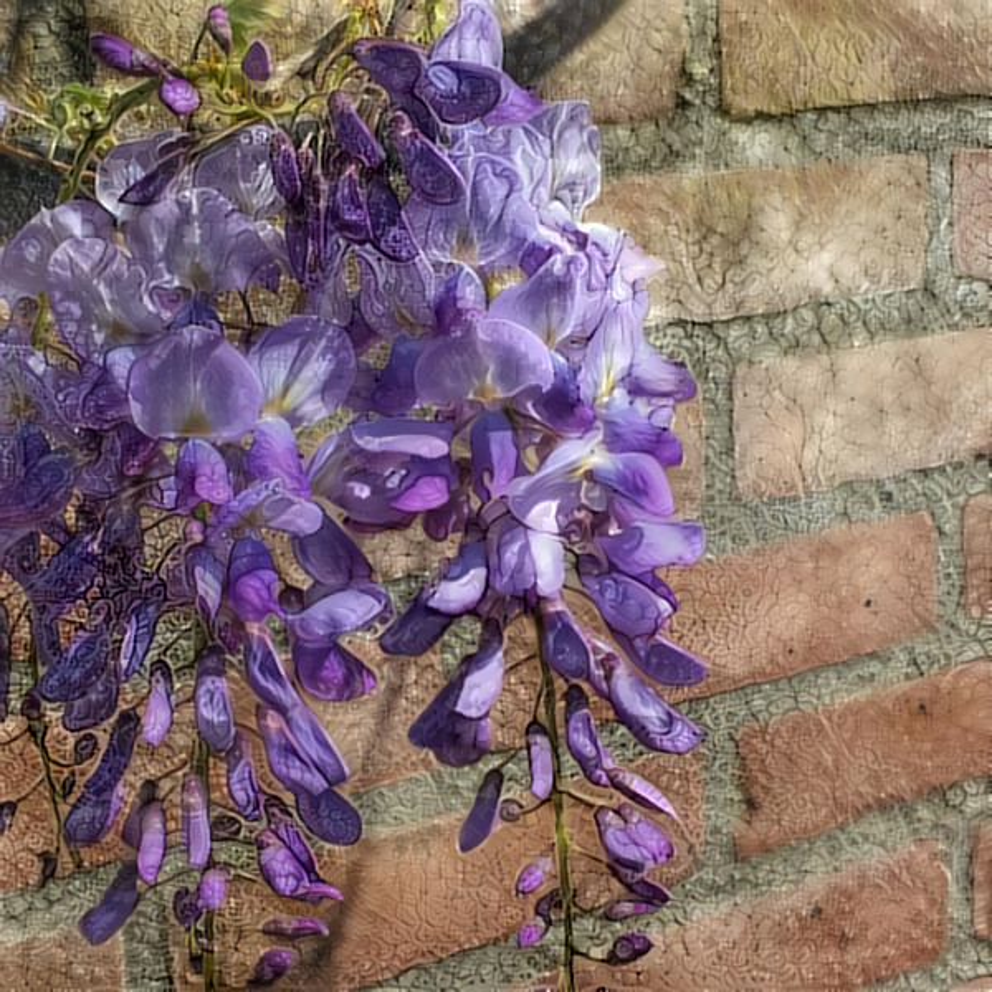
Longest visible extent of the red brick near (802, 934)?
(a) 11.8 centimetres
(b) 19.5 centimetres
(b)
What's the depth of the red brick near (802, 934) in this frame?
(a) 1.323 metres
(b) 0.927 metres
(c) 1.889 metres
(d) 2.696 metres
(b)
